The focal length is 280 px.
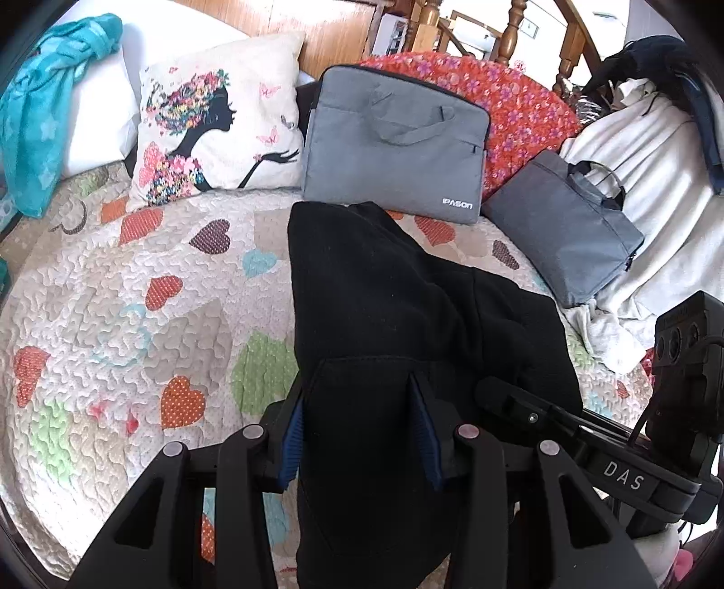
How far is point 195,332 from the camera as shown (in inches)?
11.31

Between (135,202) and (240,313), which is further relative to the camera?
(135,202)

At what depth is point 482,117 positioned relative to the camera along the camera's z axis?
45.4 centimetres

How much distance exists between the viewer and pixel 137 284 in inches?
11.85

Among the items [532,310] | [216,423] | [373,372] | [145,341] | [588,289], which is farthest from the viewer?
[588,289]

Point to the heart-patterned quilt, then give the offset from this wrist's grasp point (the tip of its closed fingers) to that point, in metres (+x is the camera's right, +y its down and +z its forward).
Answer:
(136, 326), offset (-0.282, -0.006, 0.134)

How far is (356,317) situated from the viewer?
113 millimetres

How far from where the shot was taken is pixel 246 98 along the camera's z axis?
36.0 cm

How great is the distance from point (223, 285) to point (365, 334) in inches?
11.79

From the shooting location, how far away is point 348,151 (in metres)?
0.45

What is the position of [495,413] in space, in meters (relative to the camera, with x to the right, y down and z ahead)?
(0.072, 0.058, 0.127)

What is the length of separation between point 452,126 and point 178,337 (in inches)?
23.52

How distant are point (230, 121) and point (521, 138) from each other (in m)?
0.64

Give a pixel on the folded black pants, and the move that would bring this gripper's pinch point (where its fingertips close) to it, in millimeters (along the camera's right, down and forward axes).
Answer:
[385,299], offset (11, -37, -7)

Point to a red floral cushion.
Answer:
(507, 100)

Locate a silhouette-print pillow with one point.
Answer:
(217, 136)

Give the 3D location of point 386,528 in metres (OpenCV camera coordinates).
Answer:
(0.010, 0.089, 0.084)

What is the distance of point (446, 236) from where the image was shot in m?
0.51

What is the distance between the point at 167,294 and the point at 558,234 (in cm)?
70.8

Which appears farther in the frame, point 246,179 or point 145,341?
point 246,179

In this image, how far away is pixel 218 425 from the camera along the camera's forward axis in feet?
0.74
